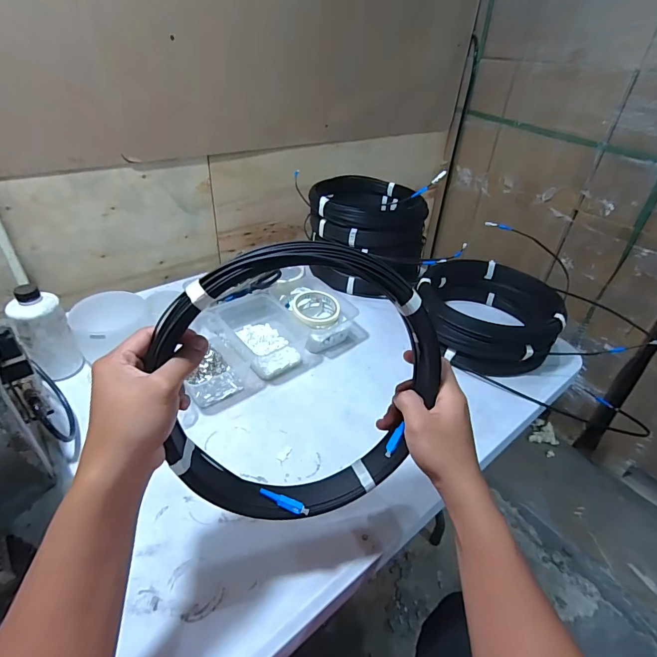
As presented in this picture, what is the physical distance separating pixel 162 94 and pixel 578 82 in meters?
1.10

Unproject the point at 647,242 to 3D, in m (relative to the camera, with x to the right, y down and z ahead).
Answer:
(0.898, -0.244, 1.096)

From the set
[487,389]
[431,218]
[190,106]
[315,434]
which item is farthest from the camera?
[431,218]

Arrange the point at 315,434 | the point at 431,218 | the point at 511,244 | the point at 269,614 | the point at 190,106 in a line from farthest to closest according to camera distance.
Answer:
the point at 431,218
the point at 511,244
the point at 190,106
the point at 315,434
the point at 269,614

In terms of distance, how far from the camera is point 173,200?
0.96 metres

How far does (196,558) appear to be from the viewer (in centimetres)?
45.4

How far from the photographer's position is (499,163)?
4.441ft

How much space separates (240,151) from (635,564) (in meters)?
1.60

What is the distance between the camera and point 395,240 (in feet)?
2.93

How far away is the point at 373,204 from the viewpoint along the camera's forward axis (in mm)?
1029

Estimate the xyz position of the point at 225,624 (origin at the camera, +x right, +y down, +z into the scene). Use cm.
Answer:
(-10.7, 30.7, 40.3)

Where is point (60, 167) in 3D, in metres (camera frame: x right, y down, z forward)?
(-0.541, -0.325, 0.784)

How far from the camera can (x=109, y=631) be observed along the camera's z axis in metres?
0.28

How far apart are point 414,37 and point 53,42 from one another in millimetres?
936

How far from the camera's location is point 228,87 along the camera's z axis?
0.91m

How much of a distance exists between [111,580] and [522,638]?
1.037 ft

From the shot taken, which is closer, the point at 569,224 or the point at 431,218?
the point at 569,224

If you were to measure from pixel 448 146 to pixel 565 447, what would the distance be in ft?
4.04

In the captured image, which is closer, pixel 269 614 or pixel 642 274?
pixel 269 614

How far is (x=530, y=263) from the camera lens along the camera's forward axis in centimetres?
141.3

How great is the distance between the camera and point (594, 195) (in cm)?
116.4

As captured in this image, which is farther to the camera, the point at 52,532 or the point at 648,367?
the point at 648,367

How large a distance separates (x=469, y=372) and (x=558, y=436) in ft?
3.60
